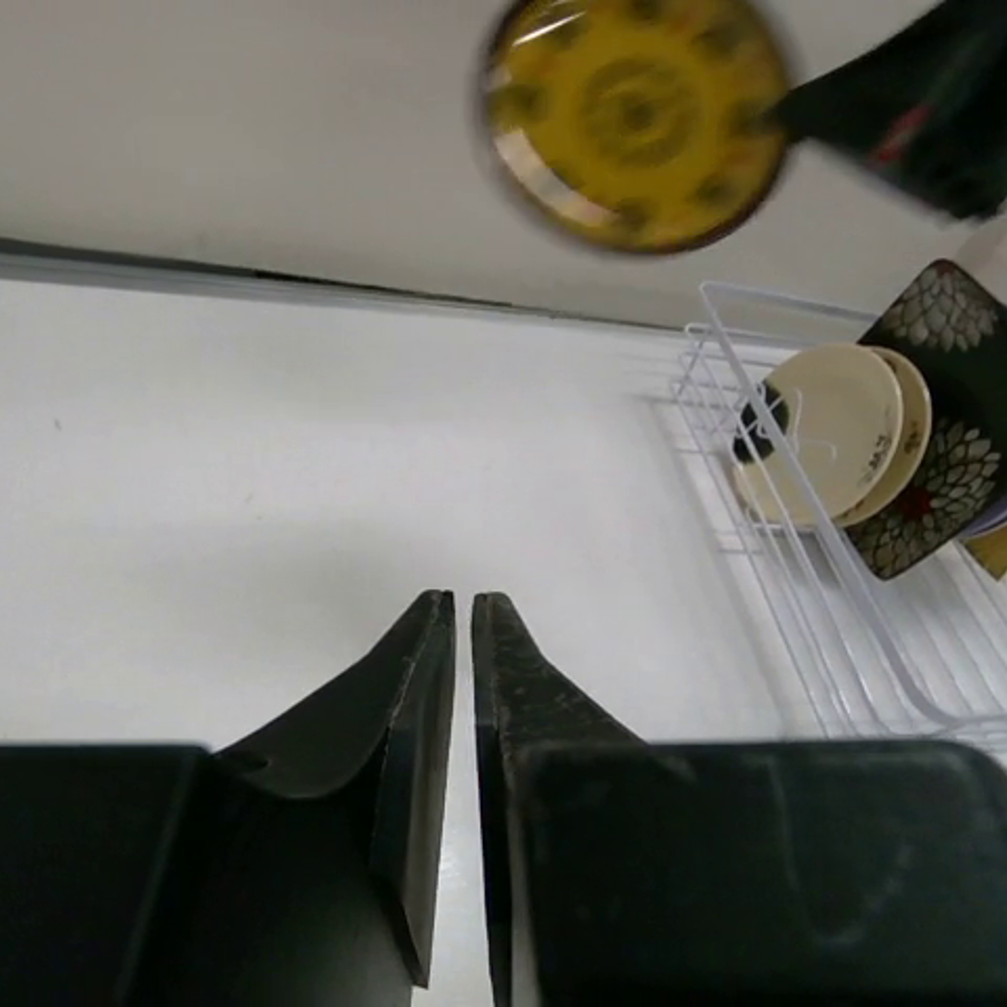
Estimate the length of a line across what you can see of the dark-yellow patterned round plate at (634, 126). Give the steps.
Actual size: about 12.4 cm
Edges: (487, 126), (777, 126)
Apparent size = 777 - 487 = 290 px
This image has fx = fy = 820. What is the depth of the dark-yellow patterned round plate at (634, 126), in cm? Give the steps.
Depth = focal length * actual size / apparent size = 820 * 12.4 / 290 = 35.1 cm
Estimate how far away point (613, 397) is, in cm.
72.5
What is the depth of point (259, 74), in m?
0.58
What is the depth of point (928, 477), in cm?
59.6
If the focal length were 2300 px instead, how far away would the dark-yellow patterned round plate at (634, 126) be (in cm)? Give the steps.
Depth = focal length * actual size / apparent size = 2300 * 12.4 / 290 = 98.3 cm
